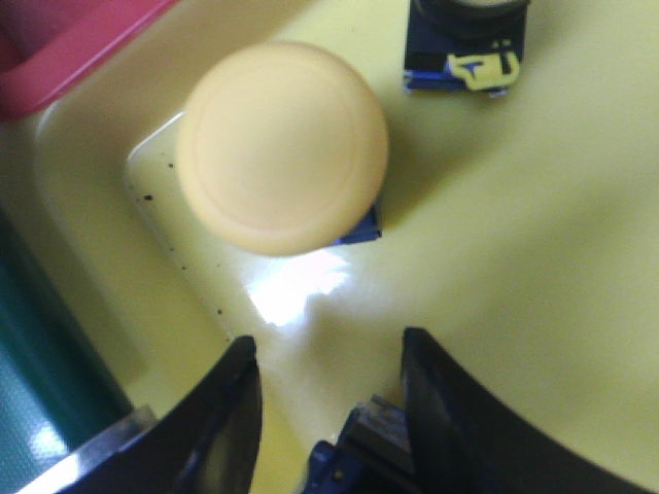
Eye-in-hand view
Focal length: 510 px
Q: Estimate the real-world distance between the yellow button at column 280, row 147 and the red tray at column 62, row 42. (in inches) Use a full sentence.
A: The yellow button at column 280, row 147 and the red tray at column 62, row 42 are 3.8 inches apart.
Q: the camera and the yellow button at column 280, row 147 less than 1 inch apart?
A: Nope
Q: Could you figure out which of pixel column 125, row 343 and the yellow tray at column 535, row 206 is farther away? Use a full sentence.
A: Of pixel column 125, row 343 and the yellow tray at column 535, row 206, the more remote from the camera is the yellow tray at column 535, row 206.
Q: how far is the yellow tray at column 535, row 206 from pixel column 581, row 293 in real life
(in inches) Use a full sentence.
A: Measured in 3D, the distance from pixel column 581, row 293 to the yellow tray at column 535, row 206 is 1.1 inches.
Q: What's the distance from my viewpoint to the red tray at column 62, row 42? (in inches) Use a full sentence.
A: The red tray at column 62, row 42 lies at roughly 5.7 inches from the camera.
